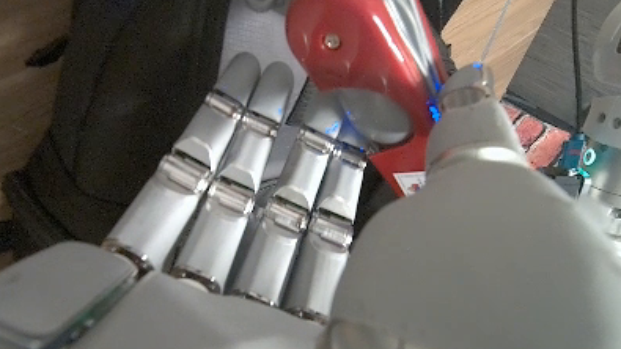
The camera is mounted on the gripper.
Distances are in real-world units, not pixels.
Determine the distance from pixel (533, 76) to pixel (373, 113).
Somewhere around 2166 millimeters.
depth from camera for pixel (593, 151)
Around 319 millimeters.
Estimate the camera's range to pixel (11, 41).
It's 174 millimeters away.
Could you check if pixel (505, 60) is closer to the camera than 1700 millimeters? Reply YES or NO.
YES.
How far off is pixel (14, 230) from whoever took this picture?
About 219 millimeters.
